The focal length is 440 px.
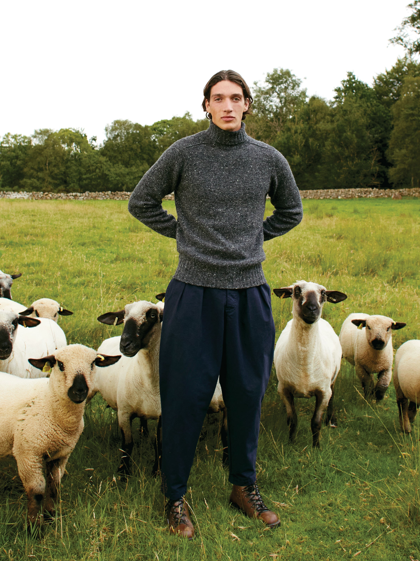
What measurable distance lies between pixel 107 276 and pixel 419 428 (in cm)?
703

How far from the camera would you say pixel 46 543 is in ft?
9.27

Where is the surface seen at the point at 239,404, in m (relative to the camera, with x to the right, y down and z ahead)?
(0.21, 0.87, 3.07)

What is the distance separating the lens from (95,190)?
59.2 m

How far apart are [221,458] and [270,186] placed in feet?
7.83

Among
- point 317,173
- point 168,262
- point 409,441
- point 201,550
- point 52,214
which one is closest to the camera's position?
point 201,550

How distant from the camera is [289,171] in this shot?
324 cm

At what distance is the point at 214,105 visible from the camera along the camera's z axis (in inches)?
118

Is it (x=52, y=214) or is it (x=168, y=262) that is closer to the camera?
(x=168, y=262)

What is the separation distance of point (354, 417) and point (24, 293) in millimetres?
6199

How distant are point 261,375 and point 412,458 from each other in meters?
1.82

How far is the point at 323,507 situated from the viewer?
345cm

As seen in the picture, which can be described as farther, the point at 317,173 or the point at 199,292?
the point at 317,173

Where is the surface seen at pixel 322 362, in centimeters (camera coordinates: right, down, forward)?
(117, 86, 455)

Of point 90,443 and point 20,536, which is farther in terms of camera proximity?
point 90,443

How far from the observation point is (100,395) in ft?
17.6

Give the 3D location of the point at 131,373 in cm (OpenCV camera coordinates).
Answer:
(-71, 84, 395)

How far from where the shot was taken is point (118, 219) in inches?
745

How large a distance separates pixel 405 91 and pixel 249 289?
57.9 metres

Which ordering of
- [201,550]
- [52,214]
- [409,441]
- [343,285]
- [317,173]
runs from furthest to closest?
1. [317,173]
2. [52,214]
3. [343,285]
4. [409,441]
5. [201,550]

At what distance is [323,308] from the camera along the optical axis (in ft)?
29.1

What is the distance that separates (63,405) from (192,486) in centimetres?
123

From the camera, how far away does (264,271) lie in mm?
10432
